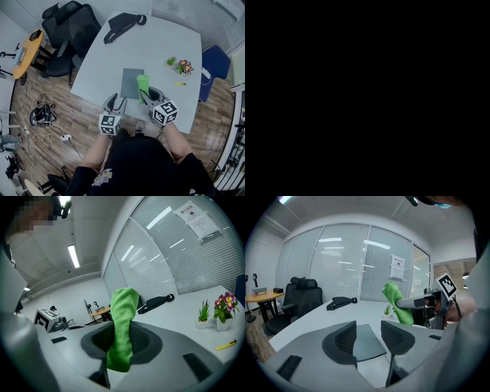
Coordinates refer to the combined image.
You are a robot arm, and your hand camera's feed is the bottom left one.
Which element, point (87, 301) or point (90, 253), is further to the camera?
point (87, 301)

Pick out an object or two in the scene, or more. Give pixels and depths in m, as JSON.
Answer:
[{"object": "green cloth", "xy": [121, 326], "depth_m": 0.093}]

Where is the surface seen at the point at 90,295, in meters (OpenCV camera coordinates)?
(-1.886, 0.135, 3.134)

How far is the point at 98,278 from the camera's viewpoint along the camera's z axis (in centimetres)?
348.2

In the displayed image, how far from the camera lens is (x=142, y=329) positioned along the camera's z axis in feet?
0.229

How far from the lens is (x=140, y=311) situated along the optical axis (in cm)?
60.2

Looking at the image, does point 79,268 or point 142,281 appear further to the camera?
point 79,268

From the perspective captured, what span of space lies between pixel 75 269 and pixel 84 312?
247.4cm

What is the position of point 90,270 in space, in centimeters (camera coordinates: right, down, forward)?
(-192.5, -136.5, 316.5)

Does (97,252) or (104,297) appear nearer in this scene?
(97,252)

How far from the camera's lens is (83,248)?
193.5cm

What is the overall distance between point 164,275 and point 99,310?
1.924 metres

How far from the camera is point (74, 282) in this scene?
2.860 m

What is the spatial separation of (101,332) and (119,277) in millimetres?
1715

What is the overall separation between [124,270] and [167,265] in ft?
3.265

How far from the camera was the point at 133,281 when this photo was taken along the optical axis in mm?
1274

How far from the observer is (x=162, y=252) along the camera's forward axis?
1.923 ft

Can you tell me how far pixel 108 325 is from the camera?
0.086 m
